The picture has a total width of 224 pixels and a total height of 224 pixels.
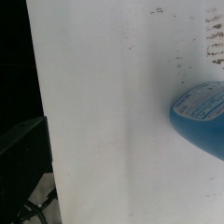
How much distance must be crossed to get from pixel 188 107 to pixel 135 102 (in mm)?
71

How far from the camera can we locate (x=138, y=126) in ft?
0.900

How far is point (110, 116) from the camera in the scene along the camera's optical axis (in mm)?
273

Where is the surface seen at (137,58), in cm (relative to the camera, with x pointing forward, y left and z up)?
(26.1, -3.4, 7.0)

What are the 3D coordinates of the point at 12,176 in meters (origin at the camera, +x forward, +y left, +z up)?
(0.072, 0.034, -0.022)

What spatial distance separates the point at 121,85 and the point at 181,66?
83 millimetres

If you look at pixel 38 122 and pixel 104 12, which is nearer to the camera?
pixel 38 122

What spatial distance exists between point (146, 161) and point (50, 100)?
0.153m

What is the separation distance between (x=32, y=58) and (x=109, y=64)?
0.518ft

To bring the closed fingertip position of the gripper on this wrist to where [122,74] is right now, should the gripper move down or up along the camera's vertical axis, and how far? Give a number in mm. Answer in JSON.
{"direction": "up", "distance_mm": 58}

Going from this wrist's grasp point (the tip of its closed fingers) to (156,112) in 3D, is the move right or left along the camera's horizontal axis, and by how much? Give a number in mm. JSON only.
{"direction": "right", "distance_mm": 42}

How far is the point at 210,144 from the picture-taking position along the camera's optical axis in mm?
174

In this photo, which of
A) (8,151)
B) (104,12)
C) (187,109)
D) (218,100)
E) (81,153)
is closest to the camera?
(8,151)

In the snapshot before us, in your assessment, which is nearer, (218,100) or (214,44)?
(218,100)

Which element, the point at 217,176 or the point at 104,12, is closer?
the point at 104,12

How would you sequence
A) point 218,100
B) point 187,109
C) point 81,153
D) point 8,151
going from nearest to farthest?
point 8,151 < point 218,100 < point 187,109 < point 81,153

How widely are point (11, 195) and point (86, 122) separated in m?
0.204

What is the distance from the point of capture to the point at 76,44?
0.259 m

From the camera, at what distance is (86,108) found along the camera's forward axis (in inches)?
10.69

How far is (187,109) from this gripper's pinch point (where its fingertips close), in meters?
0.134

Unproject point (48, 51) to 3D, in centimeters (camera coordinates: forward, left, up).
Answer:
(26.1, 8.0, 7.6)

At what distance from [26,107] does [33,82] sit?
4.4 centimetres

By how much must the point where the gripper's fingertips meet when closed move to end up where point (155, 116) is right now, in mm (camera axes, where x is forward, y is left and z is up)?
(161, -41, 3)

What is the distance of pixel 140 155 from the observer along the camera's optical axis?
28.1 cm

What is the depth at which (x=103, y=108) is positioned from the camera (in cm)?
27.1

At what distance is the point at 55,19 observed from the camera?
0.838 feet

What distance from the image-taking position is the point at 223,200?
0.954 feet
